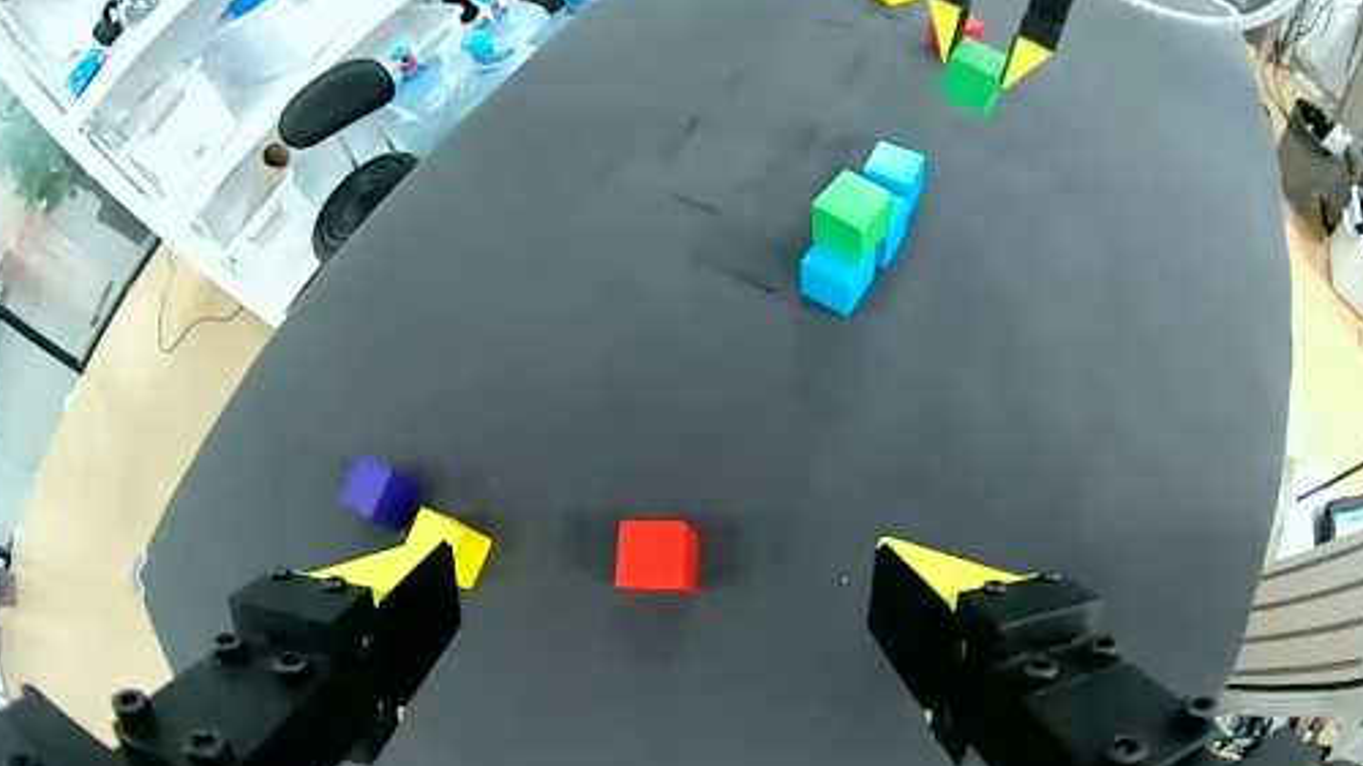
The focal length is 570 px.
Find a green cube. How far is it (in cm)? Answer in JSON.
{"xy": [849, 213], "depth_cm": 25.6}
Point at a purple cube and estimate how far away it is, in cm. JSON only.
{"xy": [383, 494], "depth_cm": 27.6}
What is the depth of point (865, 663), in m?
0.212
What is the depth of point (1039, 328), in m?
0.264
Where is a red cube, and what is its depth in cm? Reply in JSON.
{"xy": [655, 549], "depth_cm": 23.2}
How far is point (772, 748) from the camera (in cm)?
20.3
